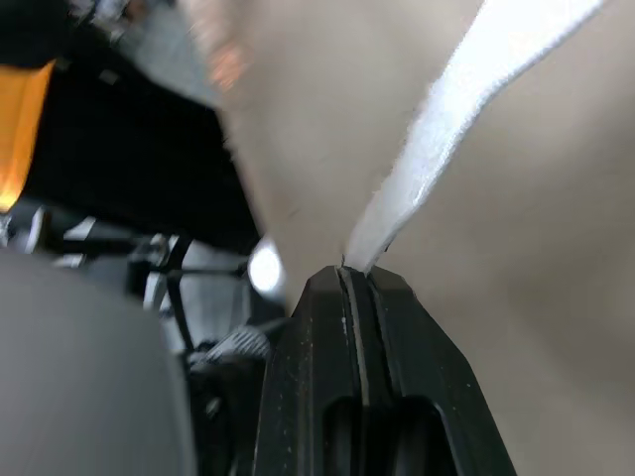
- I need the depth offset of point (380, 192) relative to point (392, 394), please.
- About 2.2 cm further away.
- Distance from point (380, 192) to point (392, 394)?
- Looks like 4.0 cm.
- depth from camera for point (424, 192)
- Close to 7.6 cm.
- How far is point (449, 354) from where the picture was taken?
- Somewhere near 6.4 cm.
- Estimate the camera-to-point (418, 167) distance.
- 7.4 cm from the camera.
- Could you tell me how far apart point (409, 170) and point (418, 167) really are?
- My estimate is 0.2 cm.
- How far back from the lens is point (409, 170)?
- It's 7.6 cm away.
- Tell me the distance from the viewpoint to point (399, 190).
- Its depth is about 7.8 cm.
